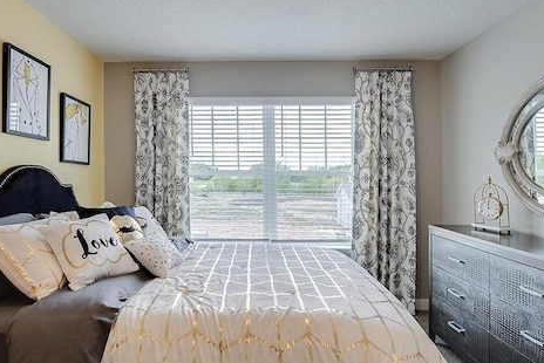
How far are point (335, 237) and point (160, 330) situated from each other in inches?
104

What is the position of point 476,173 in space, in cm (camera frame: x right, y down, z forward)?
(180, -7, 317)

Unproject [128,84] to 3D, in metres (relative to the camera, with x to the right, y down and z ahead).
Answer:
(-1.52, -1.02, 3.63)

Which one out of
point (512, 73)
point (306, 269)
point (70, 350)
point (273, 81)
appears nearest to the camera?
point (70, 350)

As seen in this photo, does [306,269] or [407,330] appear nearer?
[407,330]

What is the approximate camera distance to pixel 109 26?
2.75 meters

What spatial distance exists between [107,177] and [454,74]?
3664mm

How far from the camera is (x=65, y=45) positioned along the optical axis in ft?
9.42

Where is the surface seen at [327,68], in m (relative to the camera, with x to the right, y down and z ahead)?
(0.57, -1.18, 3.68)

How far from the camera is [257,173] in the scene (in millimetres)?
3786

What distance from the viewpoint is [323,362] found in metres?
1.34

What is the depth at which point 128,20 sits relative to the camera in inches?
104

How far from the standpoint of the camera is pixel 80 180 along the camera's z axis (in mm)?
3187

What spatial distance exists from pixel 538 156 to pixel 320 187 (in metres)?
1.87

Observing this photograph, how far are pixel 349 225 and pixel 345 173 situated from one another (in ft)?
1.81

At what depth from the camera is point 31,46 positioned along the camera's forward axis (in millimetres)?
2431

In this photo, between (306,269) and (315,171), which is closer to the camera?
(306,269)

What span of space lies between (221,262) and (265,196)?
1.53m

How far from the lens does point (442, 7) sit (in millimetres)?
2559

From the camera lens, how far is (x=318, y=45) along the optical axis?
10.6 feet

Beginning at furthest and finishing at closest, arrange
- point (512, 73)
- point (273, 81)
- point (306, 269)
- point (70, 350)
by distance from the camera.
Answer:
point (273, 81)
point (512, 73)
point (306, 269)
point (70, 350)

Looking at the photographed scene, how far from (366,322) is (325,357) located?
21 cm
